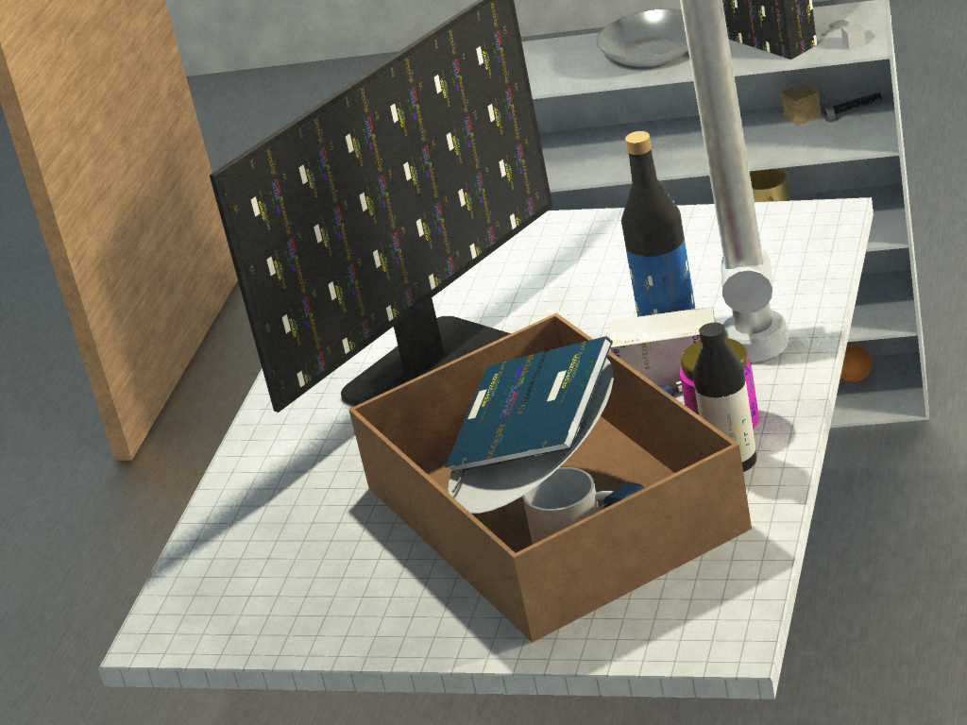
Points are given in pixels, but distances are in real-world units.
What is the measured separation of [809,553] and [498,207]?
963 mm

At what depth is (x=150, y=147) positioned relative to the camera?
4.566 m

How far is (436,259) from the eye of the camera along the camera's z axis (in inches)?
124.35

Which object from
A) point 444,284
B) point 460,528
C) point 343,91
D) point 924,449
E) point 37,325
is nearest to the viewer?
point 460,528

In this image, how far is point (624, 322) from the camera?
3104 millimetres

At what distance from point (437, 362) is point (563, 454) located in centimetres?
46.4

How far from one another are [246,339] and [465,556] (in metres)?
2.030

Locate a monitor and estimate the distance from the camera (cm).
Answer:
(386, 208), 306.3 cm

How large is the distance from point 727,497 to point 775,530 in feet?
0.252

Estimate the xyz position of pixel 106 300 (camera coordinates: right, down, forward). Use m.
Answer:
(-0.677, -0.111, 4.370)

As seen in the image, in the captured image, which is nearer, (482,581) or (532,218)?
(482,581)

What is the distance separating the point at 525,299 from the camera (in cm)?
333.5

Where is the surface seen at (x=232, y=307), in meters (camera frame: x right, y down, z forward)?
(-0.502, -0.111, 4.874)

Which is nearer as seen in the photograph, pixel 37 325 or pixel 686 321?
pixel 686 321

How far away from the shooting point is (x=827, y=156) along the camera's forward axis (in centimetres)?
388.1

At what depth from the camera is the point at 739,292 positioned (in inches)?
120.06

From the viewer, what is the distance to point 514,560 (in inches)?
104.26

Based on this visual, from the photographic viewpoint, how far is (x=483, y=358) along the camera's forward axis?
119.00 inches
